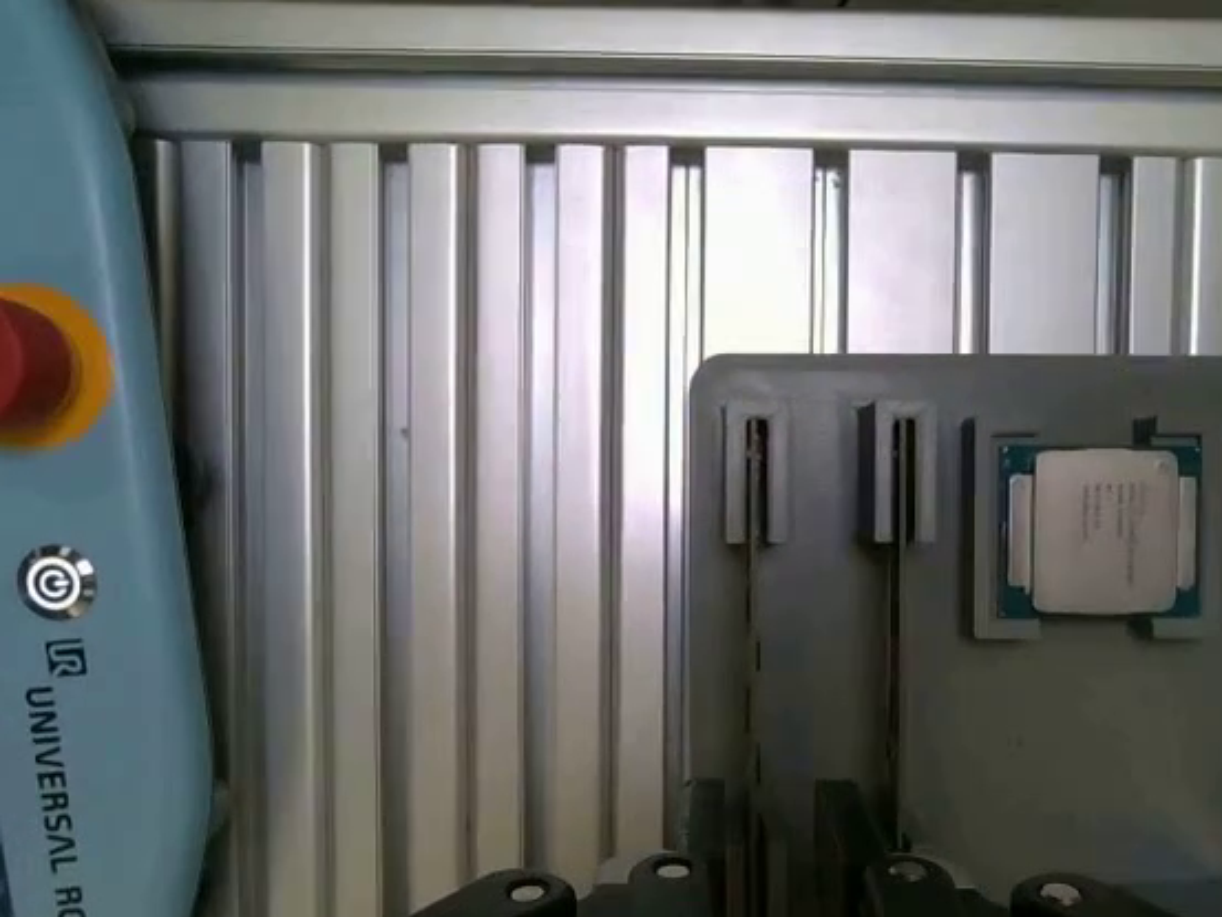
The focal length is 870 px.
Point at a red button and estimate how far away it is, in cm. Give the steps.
Pixel: (36, 359)
Edges: (37, 312), (37, 427)
Size in pixels = 427 - 312 = 115 px
Physical size ≈ 2.5 cm
Distance = focal length * physical size / size in pixels = 870 * 2.5 / 115 = 18.9 cm
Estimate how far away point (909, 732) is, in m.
0.23
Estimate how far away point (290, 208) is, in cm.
23.2
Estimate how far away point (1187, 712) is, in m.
0.24
